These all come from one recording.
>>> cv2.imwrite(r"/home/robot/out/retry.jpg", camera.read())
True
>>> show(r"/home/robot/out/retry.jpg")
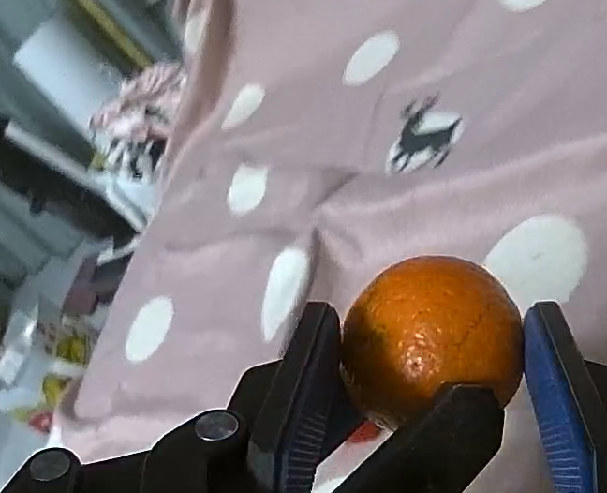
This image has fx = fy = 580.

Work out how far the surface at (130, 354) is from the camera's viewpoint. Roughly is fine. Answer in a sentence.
From the lens, the surface at (130, 354) is about 53 cm away.
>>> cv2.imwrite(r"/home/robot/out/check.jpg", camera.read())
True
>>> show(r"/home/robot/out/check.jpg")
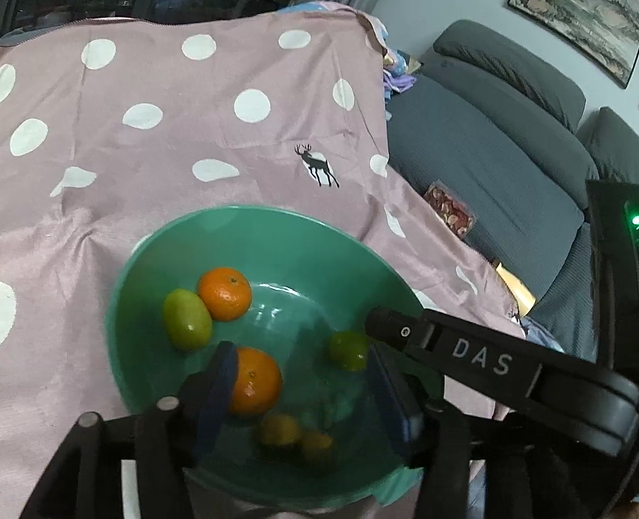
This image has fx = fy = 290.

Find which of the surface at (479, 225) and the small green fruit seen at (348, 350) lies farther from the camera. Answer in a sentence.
Between the surface at (479, 225) and the small green fruit seen at (348, 350), the more distant from the lens is the surface at (479, 225).
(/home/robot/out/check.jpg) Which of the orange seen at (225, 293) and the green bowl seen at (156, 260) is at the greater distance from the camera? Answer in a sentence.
Out of the orange seen at (225, 293) and the green bowl seen at (156, 260), the one further from the camera is the orange.
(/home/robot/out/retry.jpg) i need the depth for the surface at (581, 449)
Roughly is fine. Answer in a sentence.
The camera sees the surface at (581, 449) at a depth of 7 cm.
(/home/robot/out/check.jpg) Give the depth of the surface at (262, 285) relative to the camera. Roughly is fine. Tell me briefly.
The surface at (262, 285) sits 25 cm from the camera.
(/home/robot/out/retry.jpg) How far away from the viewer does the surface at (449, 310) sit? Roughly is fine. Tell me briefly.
The surface at (449, 310) is at a depth of 11 cm.
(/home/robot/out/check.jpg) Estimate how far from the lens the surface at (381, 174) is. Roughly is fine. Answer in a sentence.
Looking through the camera, the surface at (381, 174) is about 59 cm away.
